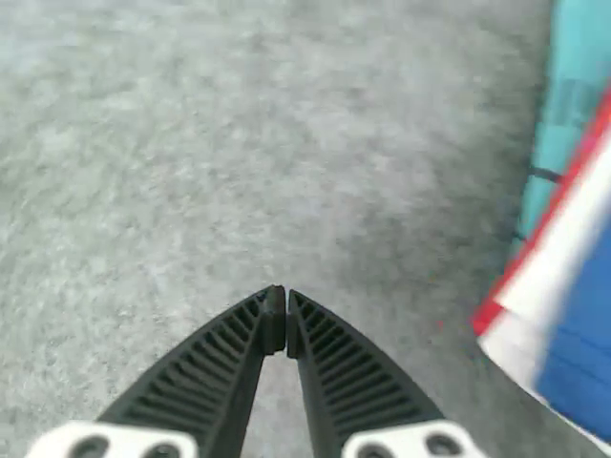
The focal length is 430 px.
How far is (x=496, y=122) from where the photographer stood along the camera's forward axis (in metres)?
0.182

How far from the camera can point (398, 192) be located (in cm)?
18.1

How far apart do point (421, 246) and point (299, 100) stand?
0.082m

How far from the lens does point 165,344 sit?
177 millimetres

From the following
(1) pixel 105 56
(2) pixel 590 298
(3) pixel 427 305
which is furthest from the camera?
(1) pixel 105 56

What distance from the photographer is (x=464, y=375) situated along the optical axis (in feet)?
0.552

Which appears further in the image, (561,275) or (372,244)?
(372,244)

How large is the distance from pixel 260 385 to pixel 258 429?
1.7 centimetres

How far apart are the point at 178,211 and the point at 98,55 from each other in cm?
8.3

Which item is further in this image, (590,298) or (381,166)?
(381,166)

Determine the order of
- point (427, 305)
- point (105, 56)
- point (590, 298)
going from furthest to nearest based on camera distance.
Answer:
point (105, 56) > point (427, 305) > point (590, 298)

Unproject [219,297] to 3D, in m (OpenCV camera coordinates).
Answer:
(-0.040, 0.028, 0.178)

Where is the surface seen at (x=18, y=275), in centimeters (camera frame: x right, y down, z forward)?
(-12.7, 2.0, 18.4)

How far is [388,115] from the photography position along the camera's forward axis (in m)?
0.185

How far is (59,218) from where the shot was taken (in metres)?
0.187

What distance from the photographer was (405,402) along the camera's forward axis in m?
0.088

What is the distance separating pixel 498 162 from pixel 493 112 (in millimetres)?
22

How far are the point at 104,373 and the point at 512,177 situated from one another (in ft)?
0.609

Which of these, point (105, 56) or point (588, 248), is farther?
point (105, 56)

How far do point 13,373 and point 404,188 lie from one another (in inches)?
7.08

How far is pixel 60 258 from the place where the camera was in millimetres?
185

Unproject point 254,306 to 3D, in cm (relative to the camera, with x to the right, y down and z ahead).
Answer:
(-1.8, 2.2, 12.4)

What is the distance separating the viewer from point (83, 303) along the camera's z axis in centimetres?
18.1
